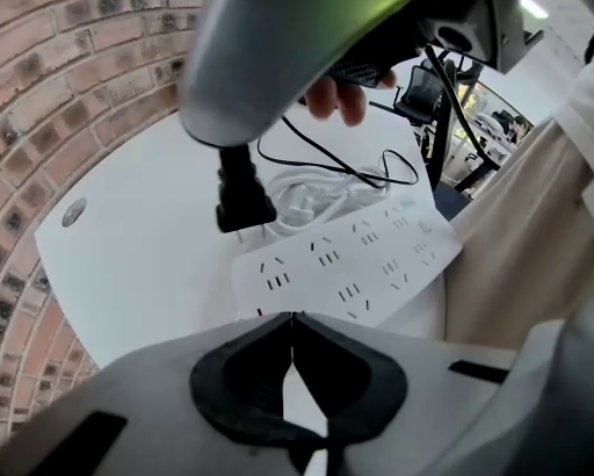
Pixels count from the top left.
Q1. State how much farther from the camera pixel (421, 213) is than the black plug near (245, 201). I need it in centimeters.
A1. 8.0 centimetres

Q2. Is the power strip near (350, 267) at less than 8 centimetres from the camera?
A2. No

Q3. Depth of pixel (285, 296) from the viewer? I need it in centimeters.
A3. 13.1 centimetres

